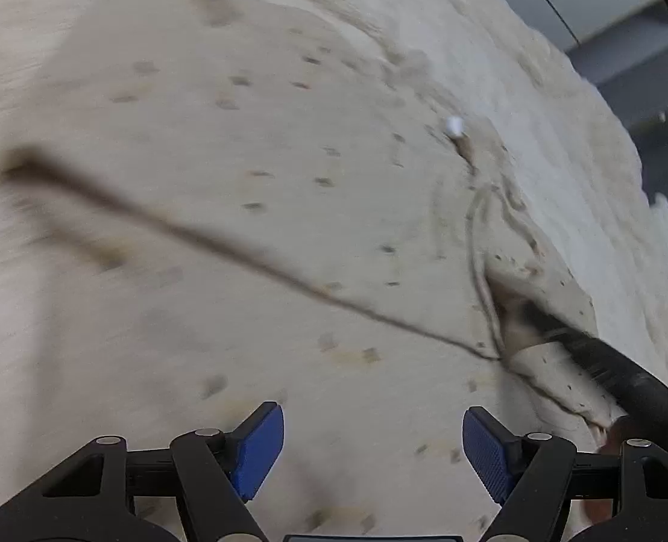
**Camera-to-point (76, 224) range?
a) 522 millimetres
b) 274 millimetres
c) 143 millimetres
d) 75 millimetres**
c) 143 millimetres

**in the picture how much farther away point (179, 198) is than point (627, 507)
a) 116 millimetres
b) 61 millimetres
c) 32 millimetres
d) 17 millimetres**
a) 116 millimetres

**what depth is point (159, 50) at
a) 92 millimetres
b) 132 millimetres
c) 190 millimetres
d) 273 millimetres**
c) 190 millimetres

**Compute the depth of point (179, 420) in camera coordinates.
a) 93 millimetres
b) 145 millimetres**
b) 145 millimetres

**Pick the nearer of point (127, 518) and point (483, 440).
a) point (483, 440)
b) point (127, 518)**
b) point (127, 518)

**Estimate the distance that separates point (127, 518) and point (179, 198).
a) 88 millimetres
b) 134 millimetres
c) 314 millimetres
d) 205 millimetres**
b) 134 millimetres

